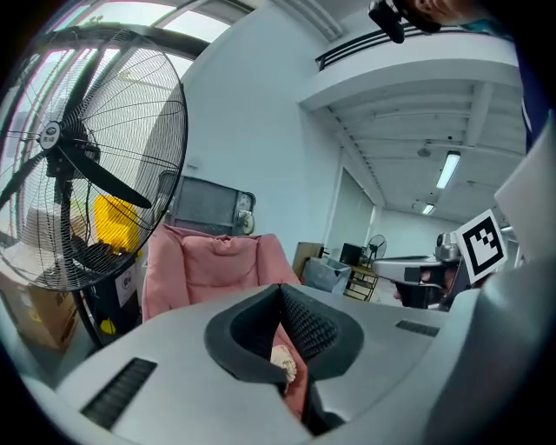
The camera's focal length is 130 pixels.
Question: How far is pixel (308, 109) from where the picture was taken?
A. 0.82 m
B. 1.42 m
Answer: B

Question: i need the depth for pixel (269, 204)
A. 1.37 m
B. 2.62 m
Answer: A

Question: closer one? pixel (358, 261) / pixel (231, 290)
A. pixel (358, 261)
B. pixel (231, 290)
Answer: B

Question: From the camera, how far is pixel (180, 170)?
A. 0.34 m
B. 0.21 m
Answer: A

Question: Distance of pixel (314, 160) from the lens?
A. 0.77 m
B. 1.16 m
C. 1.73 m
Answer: C

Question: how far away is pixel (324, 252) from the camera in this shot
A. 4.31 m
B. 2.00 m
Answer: B

